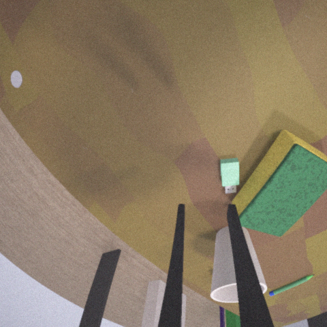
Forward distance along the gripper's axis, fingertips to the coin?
approximately 9.6 cm

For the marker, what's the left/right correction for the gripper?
21.9 cm right

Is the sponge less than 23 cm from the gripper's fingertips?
yes

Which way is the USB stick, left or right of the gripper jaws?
right

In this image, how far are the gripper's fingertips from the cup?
approximately 12.8 cm

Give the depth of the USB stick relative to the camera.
approximately 20.6 cm

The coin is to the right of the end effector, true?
no

